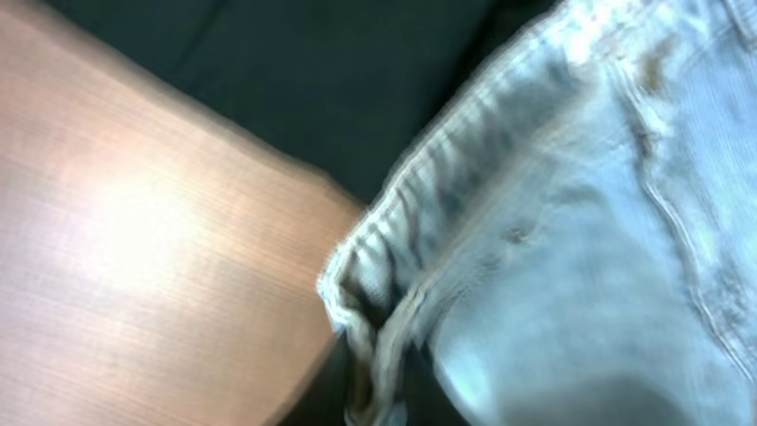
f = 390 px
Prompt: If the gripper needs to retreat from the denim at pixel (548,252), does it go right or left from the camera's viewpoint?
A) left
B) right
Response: A

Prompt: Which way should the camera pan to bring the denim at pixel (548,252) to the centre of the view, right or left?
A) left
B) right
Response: B

